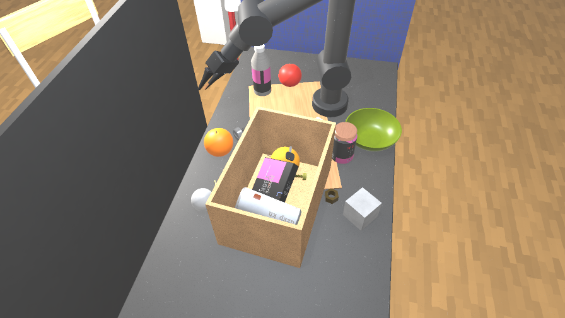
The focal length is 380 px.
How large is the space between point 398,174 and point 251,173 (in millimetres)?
1266

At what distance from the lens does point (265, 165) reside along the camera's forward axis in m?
0.91

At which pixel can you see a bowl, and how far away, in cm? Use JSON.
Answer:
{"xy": [375, 129], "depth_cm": 112.5}

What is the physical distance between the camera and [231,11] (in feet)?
7.63

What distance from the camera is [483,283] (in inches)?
65.74

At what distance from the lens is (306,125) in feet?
3.07

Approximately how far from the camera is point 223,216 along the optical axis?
784 mm

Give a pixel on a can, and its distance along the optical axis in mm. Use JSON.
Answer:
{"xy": [267, 206], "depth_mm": 792}

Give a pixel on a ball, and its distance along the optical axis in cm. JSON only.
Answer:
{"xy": [200, 199], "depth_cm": 92.1}

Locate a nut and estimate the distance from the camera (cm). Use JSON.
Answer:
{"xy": [333, 193], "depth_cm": 97.8}

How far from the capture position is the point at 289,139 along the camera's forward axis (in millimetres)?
993

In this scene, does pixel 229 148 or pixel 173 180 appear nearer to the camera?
pixel 229 148

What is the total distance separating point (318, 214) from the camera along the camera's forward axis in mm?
949

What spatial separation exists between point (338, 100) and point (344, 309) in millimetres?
600

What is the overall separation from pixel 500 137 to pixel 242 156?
188.5cm

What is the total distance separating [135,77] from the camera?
45.57 inches

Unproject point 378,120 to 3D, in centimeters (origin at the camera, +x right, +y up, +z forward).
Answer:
(28.0, 11.4, 112.5)

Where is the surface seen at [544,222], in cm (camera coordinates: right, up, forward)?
(126.6, -30.6, 185.6)

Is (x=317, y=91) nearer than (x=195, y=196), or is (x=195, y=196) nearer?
(x=195, y=196)

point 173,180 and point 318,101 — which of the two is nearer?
point 318,101

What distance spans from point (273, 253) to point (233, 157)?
0.23 m
